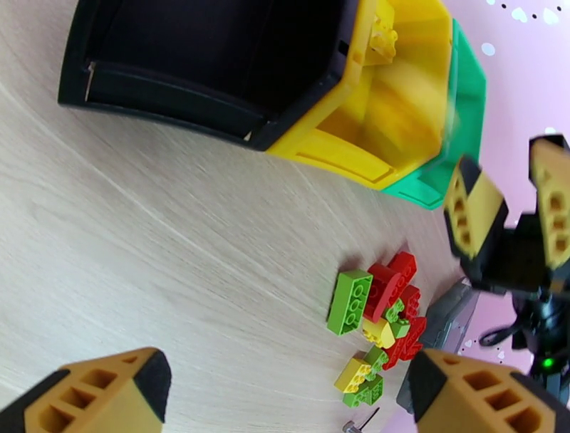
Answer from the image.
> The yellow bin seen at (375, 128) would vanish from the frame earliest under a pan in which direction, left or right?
Left
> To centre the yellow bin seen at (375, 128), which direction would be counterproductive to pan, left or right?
Left
